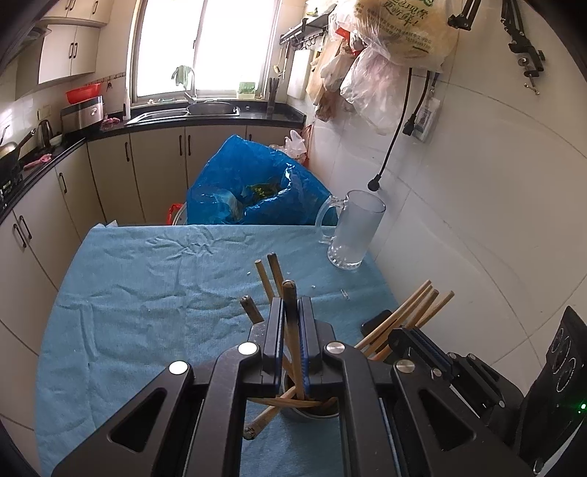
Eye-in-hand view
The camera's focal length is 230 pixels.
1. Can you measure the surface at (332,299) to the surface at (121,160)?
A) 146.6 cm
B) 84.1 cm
A
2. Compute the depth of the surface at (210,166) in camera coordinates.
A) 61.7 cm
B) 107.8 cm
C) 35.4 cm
A
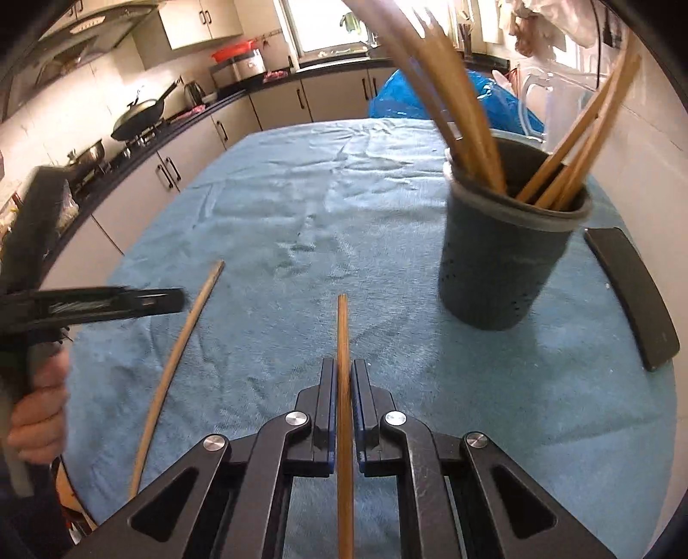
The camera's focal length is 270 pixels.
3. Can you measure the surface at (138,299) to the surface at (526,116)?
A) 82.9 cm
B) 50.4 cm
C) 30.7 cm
B
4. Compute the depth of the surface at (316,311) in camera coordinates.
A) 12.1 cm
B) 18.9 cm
B
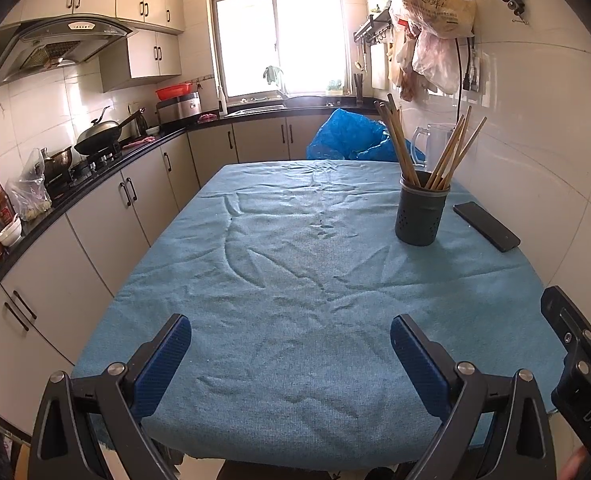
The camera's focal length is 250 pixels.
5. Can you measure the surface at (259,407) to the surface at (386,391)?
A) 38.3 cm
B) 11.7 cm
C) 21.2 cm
B
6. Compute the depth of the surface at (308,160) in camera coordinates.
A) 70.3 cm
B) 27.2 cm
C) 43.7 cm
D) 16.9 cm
A
